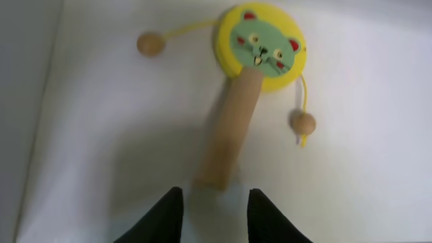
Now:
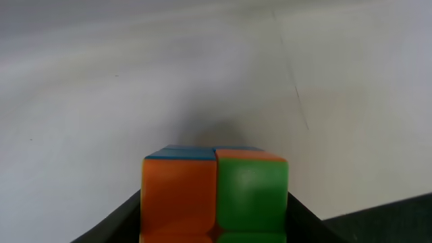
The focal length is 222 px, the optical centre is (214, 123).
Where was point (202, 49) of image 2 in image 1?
out of view
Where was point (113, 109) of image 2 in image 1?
[418, 89]
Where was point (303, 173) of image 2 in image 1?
out of view
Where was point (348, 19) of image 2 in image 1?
out of view
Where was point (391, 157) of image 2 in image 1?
out of view
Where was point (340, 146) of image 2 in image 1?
out of view
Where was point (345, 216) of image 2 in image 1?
out of view
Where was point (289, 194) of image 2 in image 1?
on the gripper
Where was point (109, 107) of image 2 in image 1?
[415, 86]
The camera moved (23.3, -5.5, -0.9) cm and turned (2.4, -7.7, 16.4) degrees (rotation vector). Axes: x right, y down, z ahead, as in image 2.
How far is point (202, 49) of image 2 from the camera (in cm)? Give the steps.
In image 1: out of view, so can't triangulate
Estimated depth ~ 16.9 cm
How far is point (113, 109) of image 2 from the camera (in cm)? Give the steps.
In image 1: (418, 89)
Lens distortion: small
Without the rotation = (418, 89) rotated by (-2.4, 7.7, -16.4) degrees = (457, 26)
Parallax in x = 457 - 113 = 344 px
Pixels from centre = 457 - 214 = 243 px
Depth = (focal length * move right - pixels from centre * move ahead) / parallax = (222 * 23.3 - 243 * (-0.9)) / 344 = (5172.6 - (-218.7)) / 344 = 5391.3 / 344 = 15.7 cm
